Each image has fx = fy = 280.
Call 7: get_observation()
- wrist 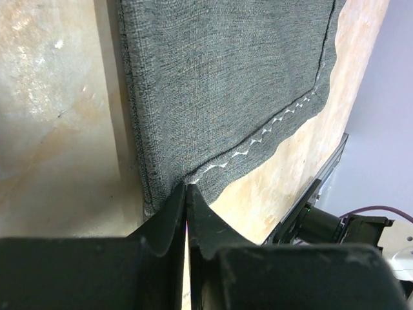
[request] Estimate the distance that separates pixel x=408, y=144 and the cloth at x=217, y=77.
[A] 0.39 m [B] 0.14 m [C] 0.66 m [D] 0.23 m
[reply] [C]
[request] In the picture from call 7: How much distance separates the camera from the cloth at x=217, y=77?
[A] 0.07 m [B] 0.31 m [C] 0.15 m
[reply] [C]
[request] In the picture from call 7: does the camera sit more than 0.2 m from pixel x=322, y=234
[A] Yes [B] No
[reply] [A]
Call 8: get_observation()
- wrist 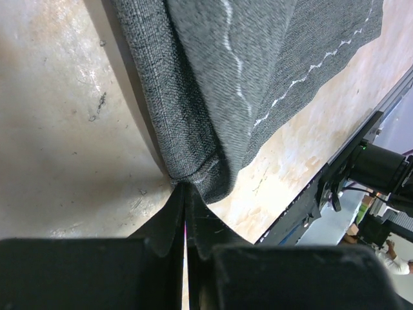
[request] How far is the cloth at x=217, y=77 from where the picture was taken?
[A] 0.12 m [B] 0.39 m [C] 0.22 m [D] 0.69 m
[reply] [A]
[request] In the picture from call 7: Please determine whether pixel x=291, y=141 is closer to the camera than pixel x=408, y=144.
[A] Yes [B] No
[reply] [A]
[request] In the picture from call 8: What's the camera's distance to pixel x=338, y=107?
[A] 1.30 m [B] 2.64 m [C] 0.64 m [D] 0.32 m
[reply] [D]
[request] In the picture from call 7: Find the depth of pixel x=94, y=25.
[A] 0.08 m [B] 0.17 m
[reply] [A]
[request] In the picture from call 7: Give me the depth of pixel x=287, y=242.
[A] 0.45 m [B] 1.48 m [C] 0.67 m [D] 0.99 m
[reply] [A]
